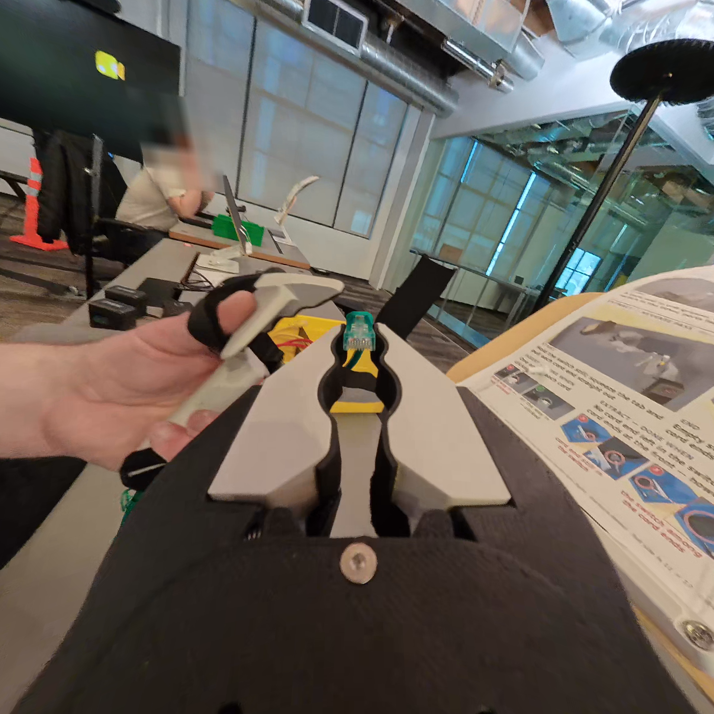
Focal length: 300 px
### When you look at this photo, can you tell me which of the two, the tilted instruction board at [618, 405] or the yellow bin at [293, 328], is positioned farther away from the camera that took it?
The farther one is the yellow bin.

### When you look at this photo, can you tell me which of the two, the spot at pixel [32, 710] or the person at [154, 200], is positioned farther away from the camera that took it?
The farther one is the person at [154, 200].

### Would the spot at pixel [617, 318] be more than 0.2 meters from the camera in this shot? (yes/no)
Yes

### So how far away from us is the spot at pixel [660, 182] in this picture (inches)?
That's 135.7 inches.

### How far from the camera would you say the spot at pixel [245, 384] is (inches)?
I'd estimate 7.5 inches.

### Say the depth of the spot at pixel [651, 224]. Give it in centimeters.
Depth: 407.0 centimeters.

